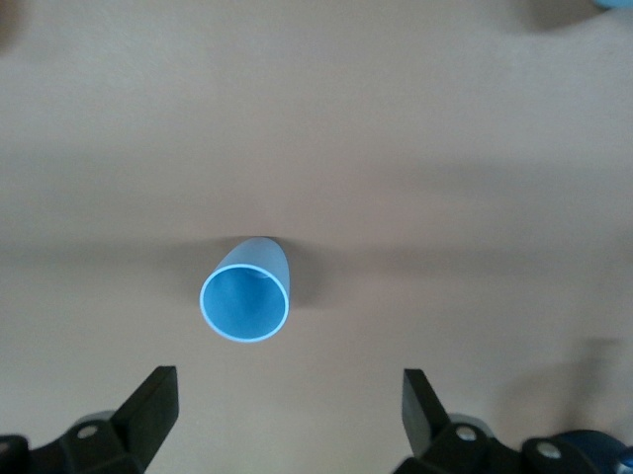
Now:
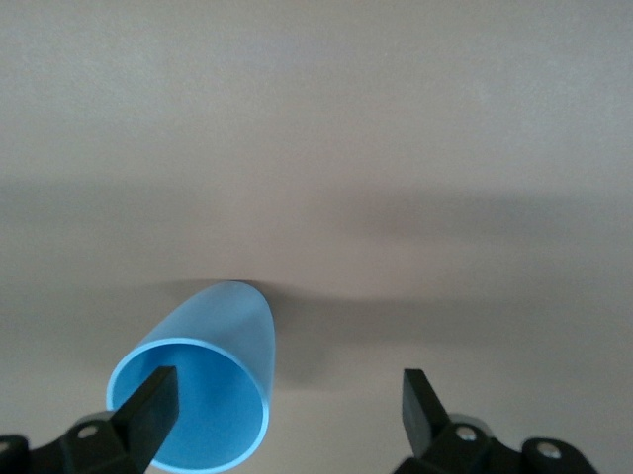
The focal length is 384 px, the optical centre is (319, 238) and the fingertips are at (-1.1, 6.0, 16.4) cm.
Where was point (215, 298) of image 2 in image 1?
[254, 245]
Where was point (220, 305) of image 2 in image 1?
[257, 251]
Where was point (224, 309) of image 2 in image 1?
[262, 250]
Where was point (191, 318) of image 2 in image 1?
[242, 256]
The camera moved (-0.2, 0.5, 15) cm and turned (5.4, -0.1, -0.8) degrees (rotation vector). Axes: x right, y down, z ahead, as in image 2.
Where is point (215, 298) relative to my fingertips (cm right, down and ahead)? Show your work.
Same point in image 1: (254, 245)
Lens distortion: small
Corrected for the turn = (254, 245) rotated by (-5.4, 0.1, 0.8) degrees = (254, 280)
Parallax in x = 254 − 215 = 39 px
Pixels from centre = 254 − 319 = -65 px
Depth = (focal length × move right − pixels from centre × move ahead) ÷ parallax = (384 × (-0.2) − (-65) × 15) ÷ 39 = (-76.8 − (-975)) ÷ 39 = 898.2 ÷ 39 = 23.0 cm
Right of the camera = (x − centre x) × depth ÷ focal length = (215 − 319) × 23.0 ÷ 384 = -6.2 cm
Down from the camera = (y − centre y) × depth ÷ focal length = (298 − 238) × 23.0 ÷ 384 = 3.6 cm
From the fingertips = (right, down, depth) − fingertips = (-6.2, 3.6, 23.0) − (-1.1, 6.0, 16.4) = (-5.1, -2.4, 6.6) cm
Would the fingertips close on that exact spot? no
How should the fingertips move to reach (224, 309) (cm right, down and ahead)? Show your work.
Same point in image 1: (262, 250)
Lens distortion: small
Corrected for the turn = (262, 250) rotated by (-5.4, 0.1, 0.8) degrees = (262, 286)
Parallax in x = 262 − 224 = 38 px
Pixels from centre = 262 − 319 = -57 px
Depth = (focal length × move right − pixels from centre × move ahead) ÷ parallax = (384 × (-0.2) − (-57) × 15) ÷ 38 = (-76.8 − (-855)) ÷ 38 = 778.2 ÷ 38 = 20.5 cm
Right of the camera = (x − centre x) × depth ÷ focal length = (224 − 319) × 20.5 ÷ 384 = -5.1 cm
Down from the camera = (y − centre y) × depth ÷ focal length = (309 − 238) × 20.5 ÷ 384 = 3.8 cm
From the fingertips = (right, down, depth) − fingertips = (-5.1, 3.8, 20.5) − (-1.1, 6.0, 16.4) = (-4.0, -2.2, 4.1) cm
Would the fingertips close on that exact spot? no
